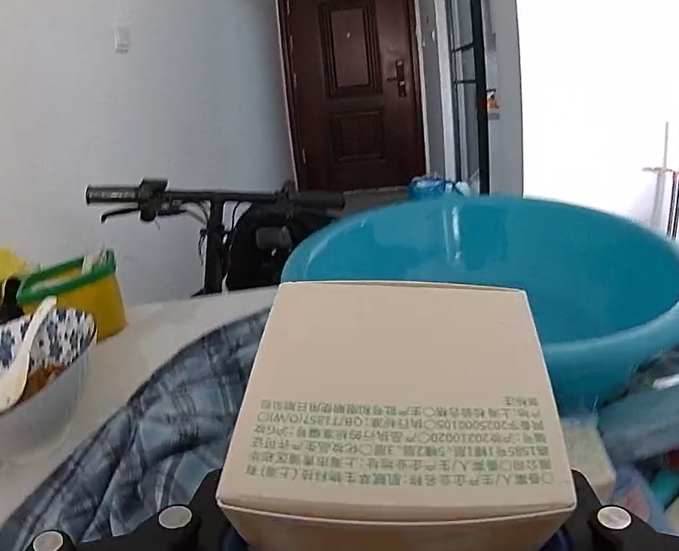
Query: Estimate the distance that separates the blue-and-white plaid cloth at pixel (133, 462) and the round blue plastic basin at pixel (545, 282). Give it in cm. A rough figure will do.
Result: Approximately 42 cm
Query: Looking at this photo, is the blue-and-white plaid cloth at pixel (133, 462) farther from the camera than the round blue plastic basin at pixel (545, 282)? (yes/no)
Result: No
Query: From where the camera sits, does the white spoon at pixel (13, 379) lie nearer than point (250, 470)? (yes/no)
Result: No
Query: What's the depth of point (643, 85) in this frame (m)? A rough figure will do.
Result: Approximately 1.34 m
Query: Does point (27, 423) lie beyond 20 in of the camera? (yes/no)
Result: No
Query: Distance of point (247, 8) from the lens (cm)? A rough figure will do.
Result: Approximately 270 cm
